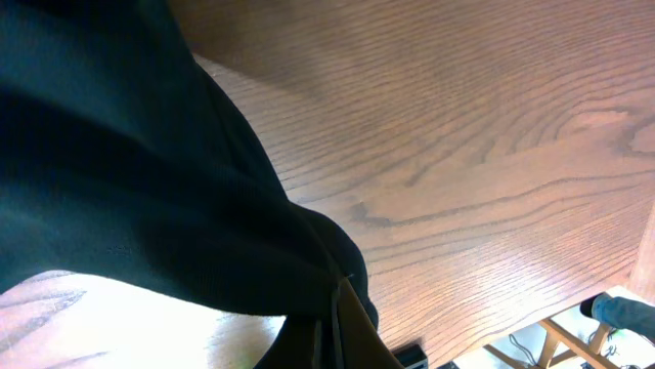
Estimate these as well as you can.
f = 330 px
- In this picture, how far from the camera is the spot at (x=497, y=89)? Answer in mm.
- The spot at (x=497, y=89) is at a depth of 282 mm.
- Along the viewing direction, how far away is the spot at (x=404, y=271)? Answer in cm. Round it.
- The spot at (x=404, y=271) lies at roughly 33 cm from the camera.
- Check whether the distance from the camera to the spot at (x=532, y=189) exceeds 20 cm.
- yes
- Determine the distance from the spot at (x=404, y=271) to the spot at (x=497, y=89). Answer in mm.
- Going straight from the spot at (x=404, y=271) to the spot at (x=497, y=89) covers 187 mm.
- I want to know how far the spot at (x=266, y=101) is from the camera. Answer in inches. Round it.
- Relative to the camera, the spot at (x=266, y=101) sits at a depth of 9 in.
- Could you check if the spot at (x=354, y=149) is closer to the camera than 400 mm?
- yes
